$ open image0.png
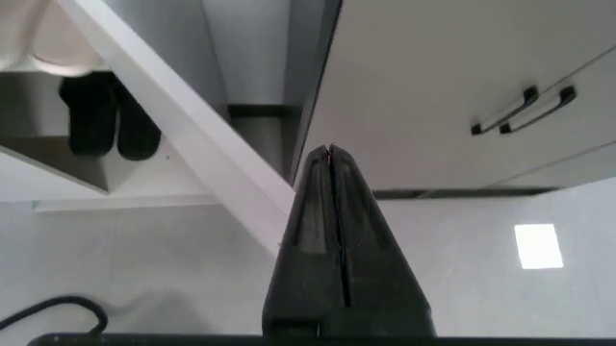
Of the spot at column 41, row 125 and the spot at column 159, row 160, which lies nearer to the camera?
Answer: The spot at column 41, row 125
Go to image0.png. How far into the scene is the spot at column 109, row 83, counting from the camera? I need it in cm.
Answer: 61.9 centimeters
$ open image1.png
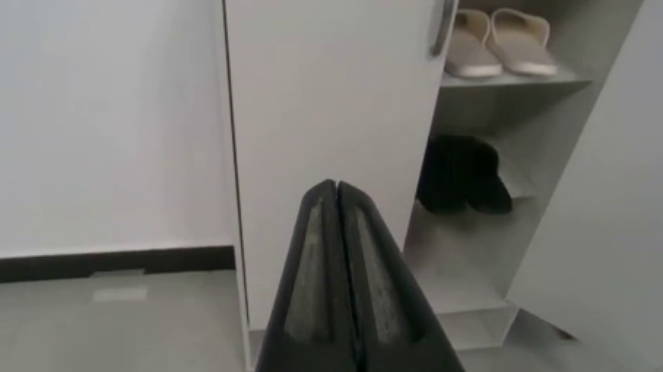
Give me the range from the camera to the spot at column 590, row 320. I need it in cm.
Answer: 85.0 centimeters
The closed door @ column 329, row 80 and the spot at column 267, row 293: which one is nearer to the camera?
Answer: The closed door @ column 329, row 80
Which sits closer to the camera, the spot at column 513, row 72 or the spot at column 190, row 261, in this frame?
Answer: The spot at column 513, row 72
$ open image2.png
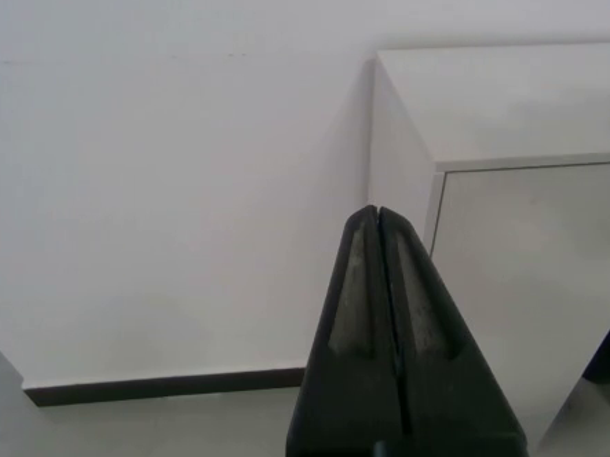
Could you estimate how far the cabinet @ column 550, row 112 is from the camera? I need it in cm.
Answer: 43.6 centimeters
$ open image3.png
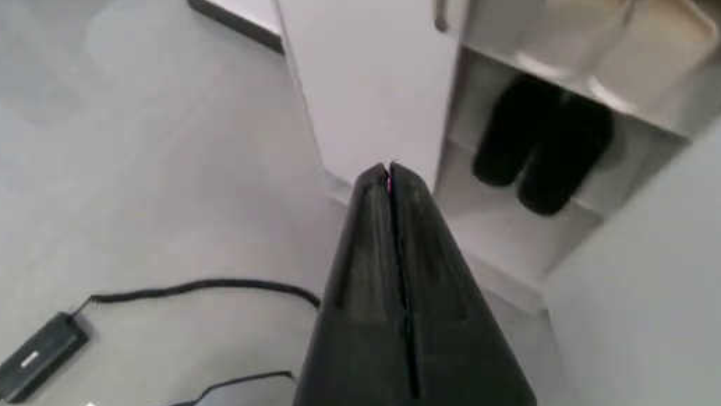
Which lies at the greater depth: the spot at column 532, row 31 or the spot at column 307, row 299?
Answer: The spot at column 307, row 299
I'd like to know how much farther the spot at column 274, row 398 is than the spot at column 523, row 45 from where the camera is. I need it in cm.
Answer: 26.0 centimeters
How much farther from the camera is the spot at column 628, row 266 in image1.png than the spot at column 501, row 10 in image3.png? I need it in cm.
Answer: 22.4 centimeters
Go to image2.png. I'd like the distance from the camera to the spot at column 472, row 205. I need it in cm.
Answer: 40.5 centimeters
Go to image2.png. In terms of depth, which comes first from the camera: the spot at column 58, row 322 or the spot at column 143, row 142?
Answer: The spot at column 143, row 142
